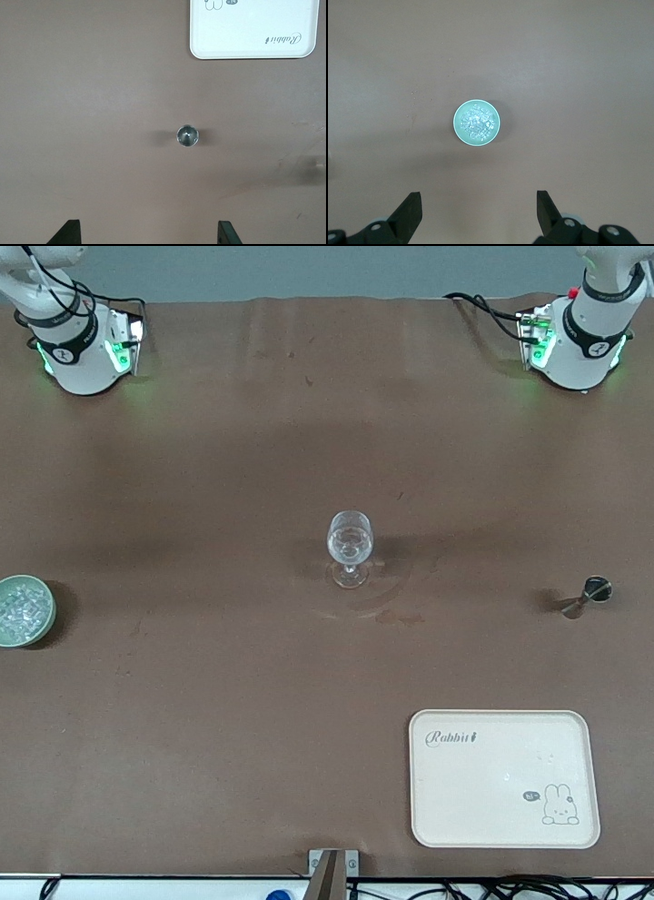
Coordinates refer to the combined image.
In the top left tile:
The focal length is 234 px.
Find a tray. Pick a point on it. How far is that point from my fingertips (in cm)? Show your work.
Where the fingertips would meet: pixel (149, 234), depth ≈ 16.4 cm
Tray: pixel (253, 29), depth ≈ 58.0 cm
Ahead = object depth - fingertip depth = 58.0 - 16.4 = 41.6 cm
Right of the fingertips ≈ 23.6 cm
Down from the fingertips ≈ -35.8 cm
Distance = sqrt(ahead^2 + right^2 + down^2) = sqrt(41.6^2 + 23.6^2 + (-35.8)^2) = 59.7 cm
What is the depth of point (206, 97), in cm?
61.3
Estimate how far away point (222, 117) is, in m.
0.617
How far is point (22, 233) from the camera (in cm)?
70.4
